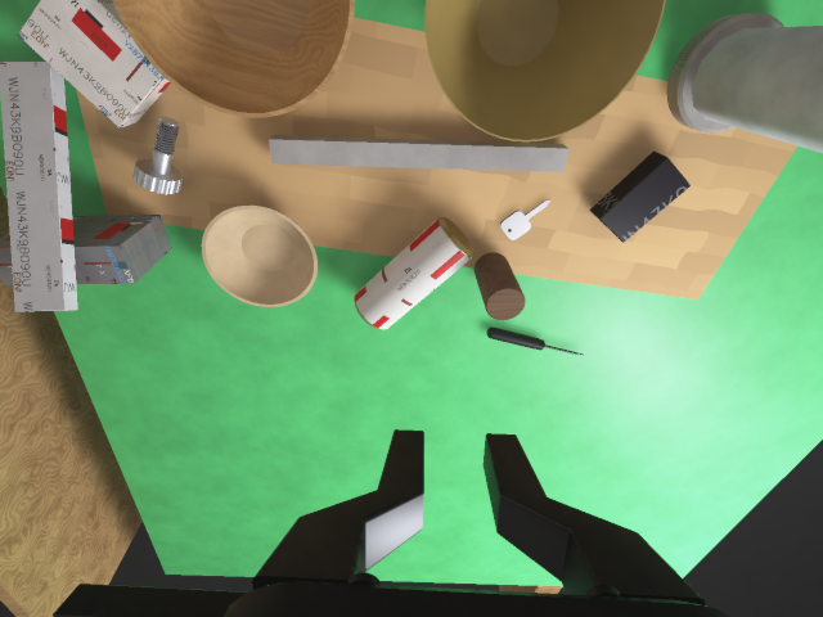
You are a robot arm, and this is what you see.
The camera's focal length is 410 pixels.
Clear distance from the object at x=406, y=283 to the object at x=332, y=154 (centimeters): 4.8
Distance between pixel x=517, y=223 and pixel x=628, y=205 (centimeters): 10.6
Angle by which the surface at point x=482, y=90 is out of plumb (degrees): 31
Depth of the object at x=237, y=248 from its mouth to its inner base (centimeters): 2.7
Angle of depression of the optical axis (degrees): 57
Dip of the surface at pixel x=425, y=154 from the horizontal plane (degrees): 0
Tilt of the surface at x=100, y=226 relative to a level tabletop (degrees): 90
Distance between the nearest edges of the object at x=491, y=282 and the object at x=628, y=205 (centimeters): 9.8
